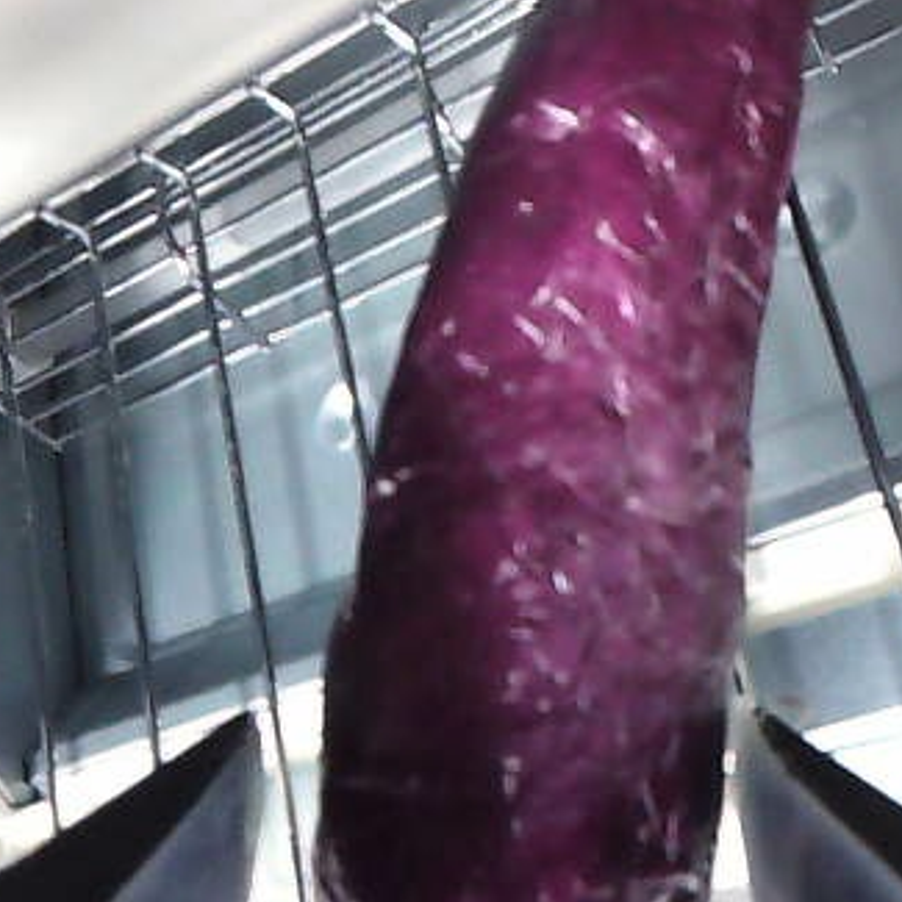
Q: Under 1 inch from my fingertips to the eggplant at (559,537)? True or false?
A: False
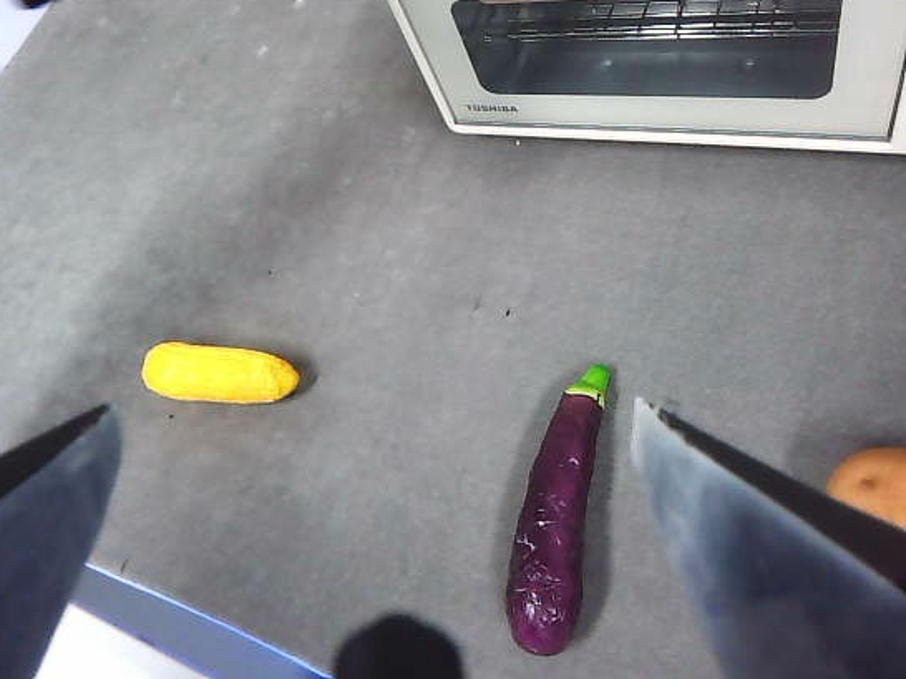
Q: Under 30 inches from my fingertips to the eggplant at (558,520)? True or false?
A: True
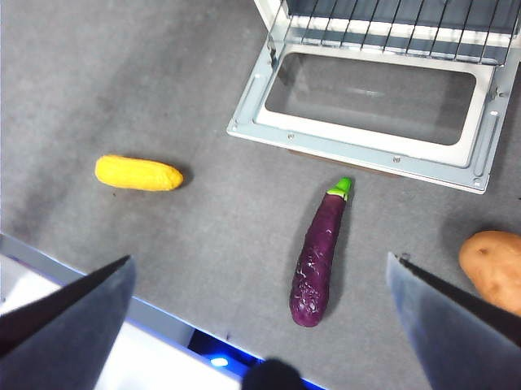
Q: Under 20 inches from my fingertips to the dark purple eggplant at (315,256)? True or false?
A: True
